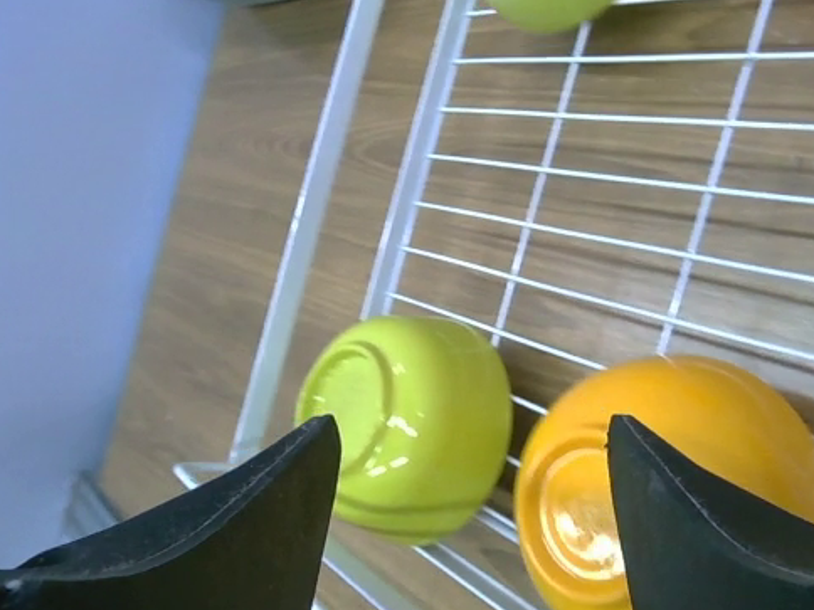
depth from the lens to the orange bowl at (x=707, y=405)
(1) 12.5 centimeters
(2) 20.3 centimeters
(2) 20.3 centimeters
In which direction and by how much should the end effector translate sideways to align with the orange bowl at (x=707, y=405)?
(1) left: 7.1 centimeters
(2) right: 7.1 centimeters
(2) right: 7.1 centimeters
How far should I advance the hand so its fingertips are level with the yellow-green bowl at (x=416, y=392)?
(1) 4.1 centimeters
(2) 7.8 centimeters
(2) 7.8 centimeters
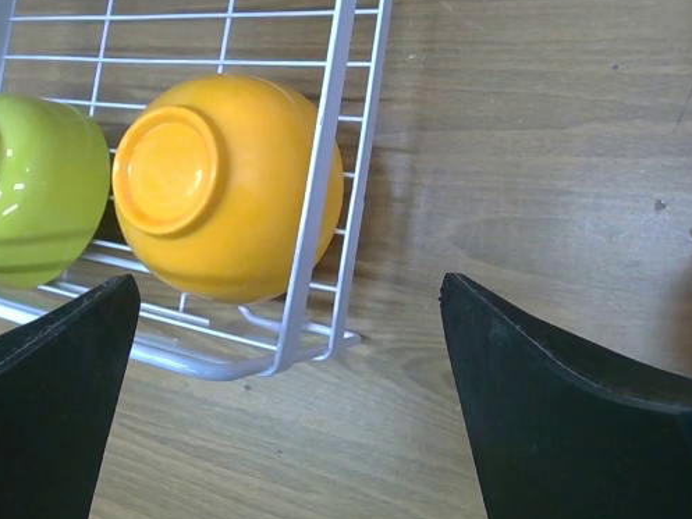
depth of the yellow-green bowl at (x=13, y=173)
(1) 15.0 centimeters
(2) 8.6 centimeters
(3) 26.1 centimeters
(3) 26.1 centimeters
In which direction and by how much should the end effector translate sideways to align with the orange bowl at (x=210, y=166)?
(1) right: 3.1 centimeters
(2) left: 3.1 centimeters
(2) left: 3.1 centimeters
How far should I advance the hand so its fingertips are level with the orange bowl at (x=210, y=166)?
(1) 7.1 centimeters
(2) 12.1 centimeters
(1) 7.1 centimeters
